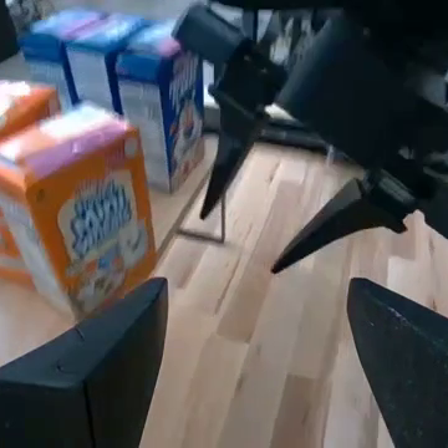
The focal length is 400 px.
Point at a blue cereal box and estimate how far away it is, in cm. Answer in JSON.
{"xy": [158, 69], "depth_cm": 28.9}
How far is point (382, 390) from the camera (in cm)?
8.7
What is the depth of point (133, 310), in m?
0.083
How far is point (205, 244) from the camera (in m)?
0.527
